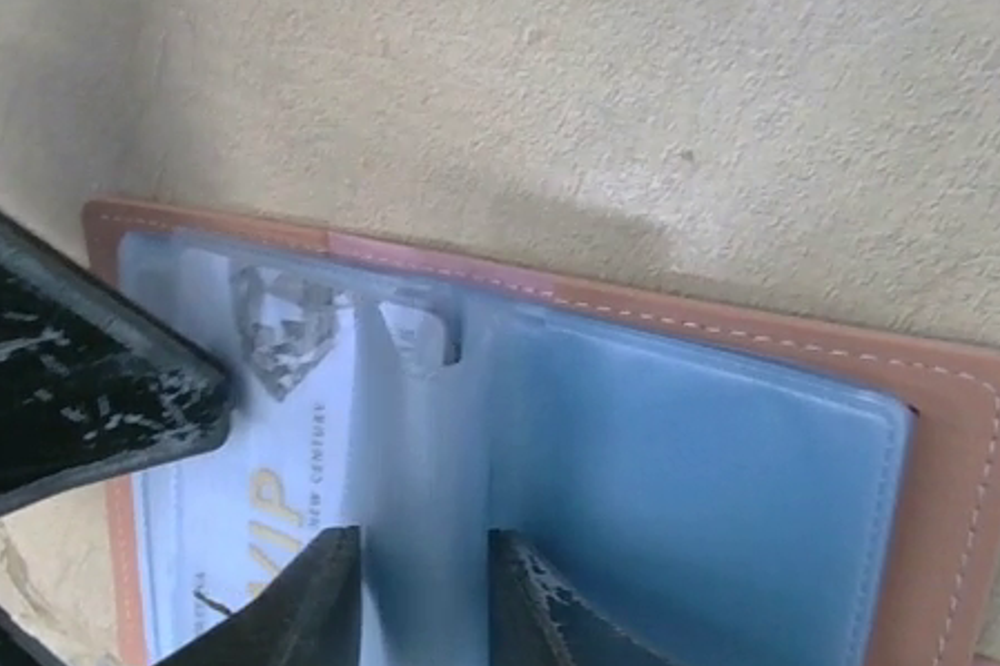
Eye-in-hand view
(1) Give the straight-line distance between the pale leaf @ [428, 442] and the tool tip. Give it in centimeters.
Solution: 2.1 cm.
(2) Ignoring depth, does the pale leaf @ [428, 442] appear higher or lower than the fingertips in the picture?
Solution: Higher.
